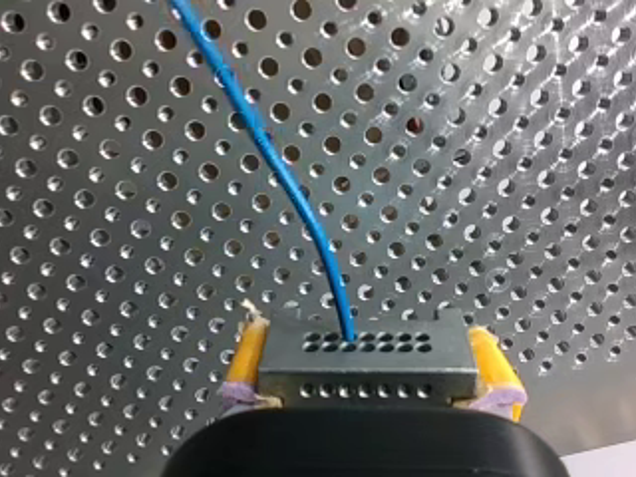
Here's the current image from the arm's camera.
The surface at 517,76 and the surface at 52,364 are 28 centimetres apart.
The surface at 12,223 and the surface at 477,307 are 24 centimetres apart.
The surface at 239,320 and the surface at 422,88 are 15 centimetres apart.
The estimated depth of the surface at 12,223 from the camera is 30 centimetres.
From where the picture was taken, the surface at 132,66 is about 27 centimetres away.
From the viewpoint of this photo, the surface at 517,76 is 28 centimetres away.
